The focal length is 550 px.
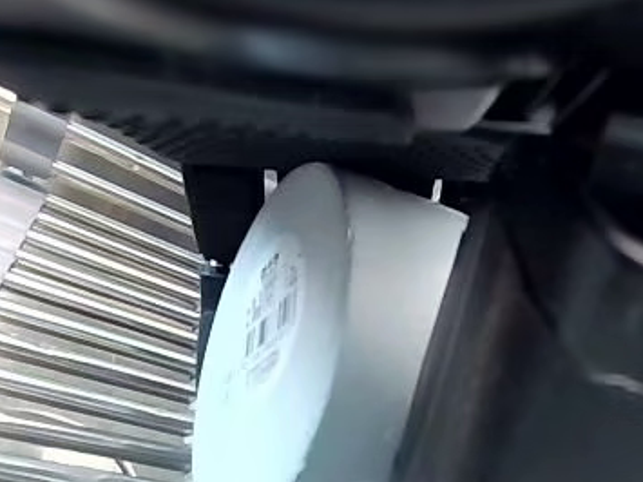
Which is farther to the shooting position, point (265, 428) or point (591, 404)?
point (265, 428)

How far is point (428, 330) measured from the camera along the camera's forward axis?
2.95 inches

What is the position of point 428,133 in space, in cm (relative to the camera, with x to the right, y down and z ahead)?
(1.4, -1.4, 7.3)

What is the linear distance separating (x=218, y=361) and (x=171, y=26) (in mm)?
76

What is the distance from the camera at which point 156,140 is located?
0.090 m

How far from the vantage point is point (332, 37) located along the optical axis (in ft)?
0.168

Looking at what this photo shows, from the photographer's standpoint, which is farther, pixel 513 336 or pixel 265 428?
pixel 265 428

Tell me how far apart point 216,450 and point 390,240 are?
0.052 meters

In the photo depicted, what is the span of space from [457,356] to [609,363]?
0.67 inches

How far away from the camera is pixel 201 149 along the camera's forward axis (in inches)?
3.76

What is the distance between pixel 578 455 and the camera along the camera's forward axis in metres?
0.049

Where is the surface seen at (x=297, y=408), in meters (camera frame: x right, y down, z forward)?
(-0.003, 0.024, 0.079)

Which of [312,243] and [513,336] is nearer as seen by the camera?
[513,336]

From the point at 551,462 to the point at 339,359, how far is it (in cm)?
3.2

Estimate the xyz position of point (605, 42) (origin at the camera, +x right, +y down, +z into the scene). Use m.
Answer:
(0.025, -0.017, 0.047)

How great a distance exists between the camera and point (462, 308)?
6.0 cm

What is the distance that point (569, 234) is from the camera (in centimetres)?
4.6

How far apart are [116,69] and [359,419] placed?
0.049m

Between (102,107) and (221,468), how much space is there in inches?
2.48

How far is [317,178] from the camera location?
0.098 metres

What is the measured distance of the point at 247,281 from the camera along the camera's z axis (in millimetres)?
110
